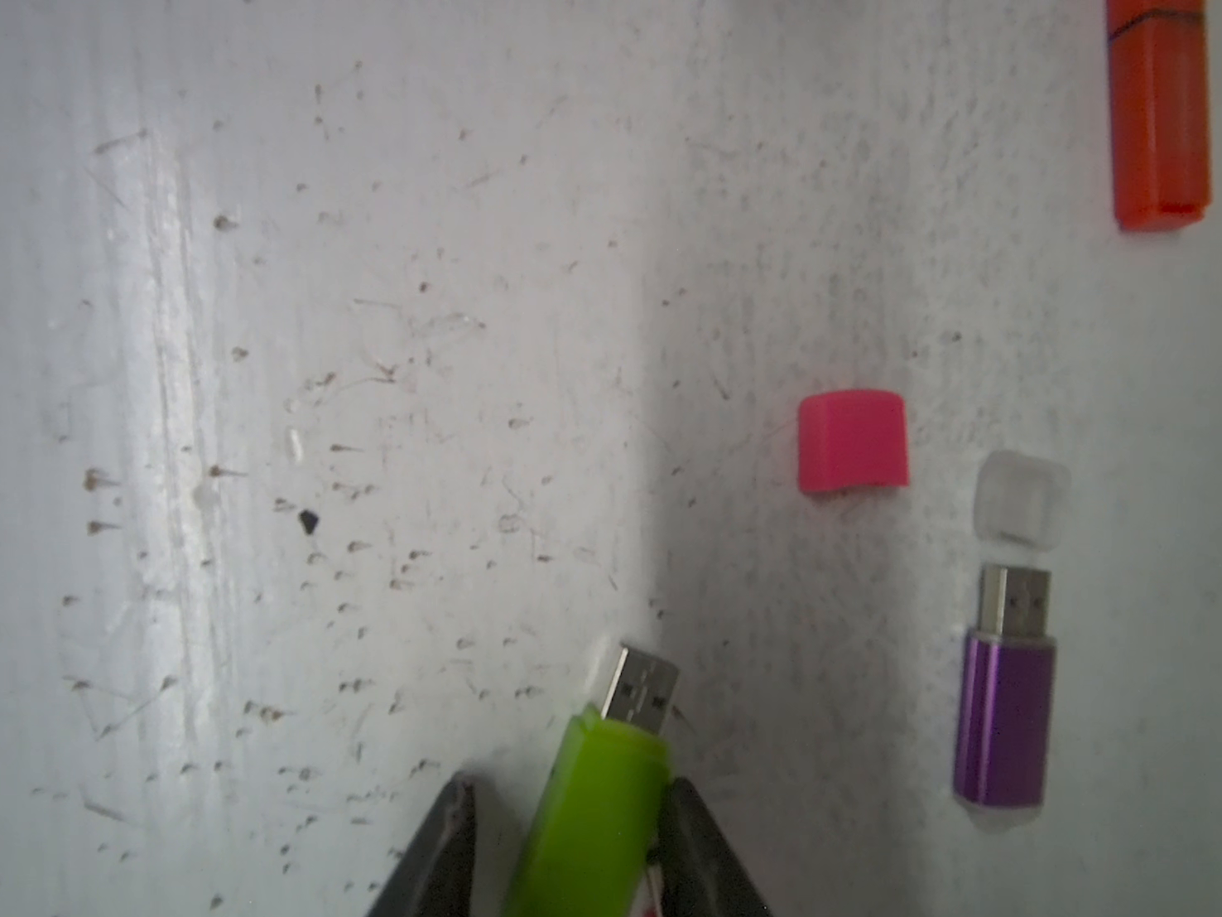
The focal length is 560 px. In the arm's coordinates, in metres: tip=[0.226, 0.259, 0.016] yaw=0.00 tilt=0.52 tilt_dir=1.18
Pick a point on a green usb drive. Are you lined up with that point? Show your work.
Green usb drive: at (593, 830)
Where the gripper would land: (571, 811)
Gap right in the picture ≈ 0.003 m
Gap up in the picture ≈ -0.001 m
Picture right, in the arm's axes = (cos(yaw), sin(yaw)) = (cos(0.00), sin(0.00)) = (1.000, 0.000)
Picture up, in the arm's axes = (-sin(yaw), cos(yaw)) = (0.000, 1.000)
Move = gap right × picture right + gap up × picture up = 0.003 × (1.000, 0.000) + (-0.001) × (0.000, 1.000) = (0.003, -0.001) m
Goal = tip + move = (0.226, 0.259) + (0.003, -0.001) = (0.229, 0.258) m
Distance to move = √(0.003² + (-0.001)²) = 0.003 m
Lined up (within 0.02 m)? 0.003 < 0.02, so yes
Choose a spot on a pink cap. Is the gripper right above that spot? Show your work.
Pink cap: at (852, 422)
Where the gripper would land: (571, 811)
Gap right in the picture ≈ 0.053 m
Gap up in the picture ≈ 0.064 m
Picture right, in the arm's axes = (cos(yaw), sin(yaw)) = (cos(0.00), sin(0.00)) = (1.000, 0.000)
Picture up, in the arm's axes = (-sin(yaw), cos(yaw)) = (0.000, 1.000)
Move = gap right × picture right + gap up × picture up = 0.053 × (1.000, 0.000) + 0.064 × (0.000, 1.000) = (0.053, 0.064) m
Goal = tip + move = (0.226, 0.259) + (0.053, 0.064) = (0.279, 0.323) m
Distance to move = √(0.053² + 0.064²) = 0.083 m
Lined up (within 0.02 m)? 0.083 ≥ 0.02, so no
